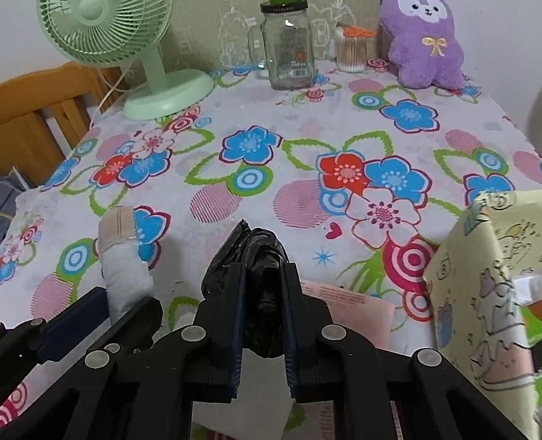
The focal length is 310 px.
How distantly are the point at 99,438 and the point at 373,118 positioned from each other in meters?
0.41

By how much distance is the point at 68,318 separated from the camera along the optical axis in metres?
0.13

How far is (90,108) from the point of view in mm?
640

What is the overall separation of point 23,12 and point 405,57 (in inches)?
32.81

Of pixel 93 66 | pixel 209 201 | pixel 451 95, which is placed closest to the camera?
pixel 209 201

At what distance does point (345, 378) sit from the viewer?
2.56 inches

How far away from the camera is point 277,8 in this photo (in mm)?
365

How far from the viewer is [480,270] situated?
0.12m

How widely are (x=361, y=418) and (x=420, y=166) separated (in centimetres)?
30.4

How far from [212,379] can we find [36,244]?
353mm

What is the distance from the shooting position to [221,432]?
152mm

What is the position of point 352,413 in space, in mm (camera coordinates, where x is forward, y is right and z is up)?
(54, 17, -40)

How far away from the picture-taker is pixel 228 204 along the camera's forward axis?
30.2 cm

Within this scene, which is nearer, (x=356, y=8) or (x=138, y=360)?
(x=138, y=360)

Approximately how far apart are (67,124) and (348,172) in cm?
71.6

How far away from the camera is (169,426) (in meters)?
0.05

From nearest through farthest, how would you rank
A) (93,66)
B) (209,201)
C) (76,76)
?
(209,201), (93,66), (76,76)

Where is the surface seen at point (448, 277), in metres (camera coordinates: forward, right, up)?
(0.164, 0.107, -0.037)

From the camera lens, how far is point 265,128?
0.39m

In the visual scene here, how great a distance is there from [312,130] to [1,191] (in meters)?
0.92

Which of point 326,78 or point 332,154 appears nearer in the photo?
point 332,154

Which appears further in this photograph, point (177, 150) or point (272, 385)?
point (177, 150)

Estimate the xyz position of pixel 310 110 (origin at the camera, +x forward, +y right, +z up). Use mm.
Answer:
(409, 56, 151)
